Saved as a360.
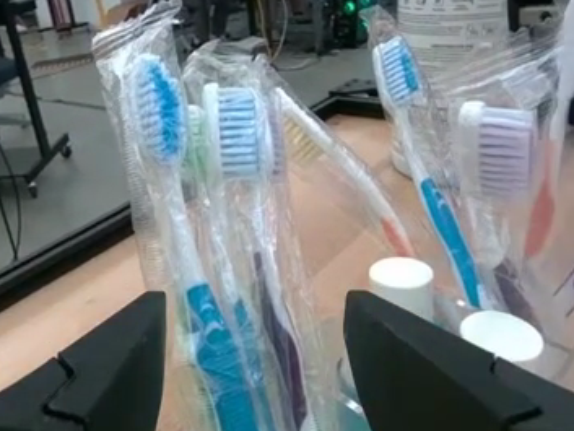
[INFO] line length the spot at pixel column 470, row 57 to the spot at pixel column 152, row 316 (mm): 385
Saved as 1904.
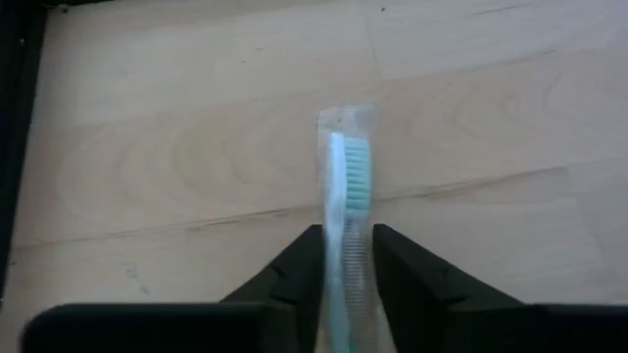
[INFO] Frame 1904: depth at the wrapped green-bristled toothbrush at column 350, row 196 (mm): 100
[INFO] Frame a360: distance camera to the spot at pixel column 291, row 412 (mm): 132
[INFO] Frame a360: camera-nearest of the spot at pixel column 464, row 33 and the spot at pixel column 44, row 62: spot at pixel column 464, row 33
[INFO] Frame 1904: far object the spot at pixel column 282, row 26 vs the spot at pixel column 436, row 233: spot at pixel column 282, row 26
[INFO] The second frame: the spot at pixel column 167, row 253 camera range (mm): 100
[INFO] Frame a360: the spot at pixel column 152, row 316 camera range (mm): 89
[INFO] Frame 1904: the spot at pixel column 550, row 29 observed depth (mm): 115
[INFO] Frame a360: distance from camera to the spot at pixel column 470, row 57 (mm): 414
